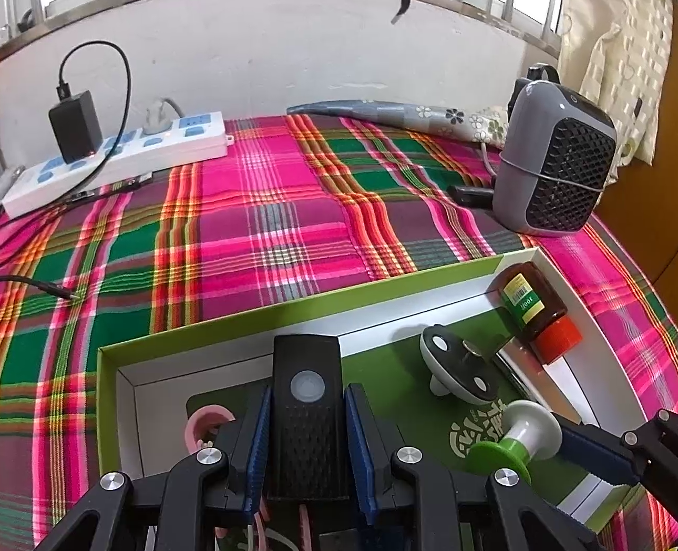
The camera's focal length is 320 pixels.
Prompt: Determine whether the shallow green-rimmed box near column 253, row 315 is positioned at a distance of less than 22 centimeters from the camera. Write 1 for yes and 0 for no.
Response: 1

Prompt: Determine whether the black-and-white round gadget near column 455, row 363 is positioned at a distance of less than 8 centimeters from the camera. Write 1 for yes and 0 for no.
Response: 0

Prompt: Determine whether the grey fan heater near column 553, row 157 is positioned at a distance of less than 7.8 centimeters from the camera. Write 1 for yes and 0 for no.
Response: 0

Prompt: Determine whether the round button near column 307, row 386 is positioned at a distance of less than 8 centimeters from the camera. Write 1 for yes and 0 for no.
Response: 0

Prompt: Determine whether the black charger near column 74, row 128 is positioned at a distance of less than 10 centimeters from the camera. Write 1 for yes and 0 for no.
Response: 0

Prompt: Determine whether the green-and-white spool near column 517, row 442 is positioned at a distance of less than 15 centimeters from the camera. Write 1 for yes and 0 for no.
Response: 1

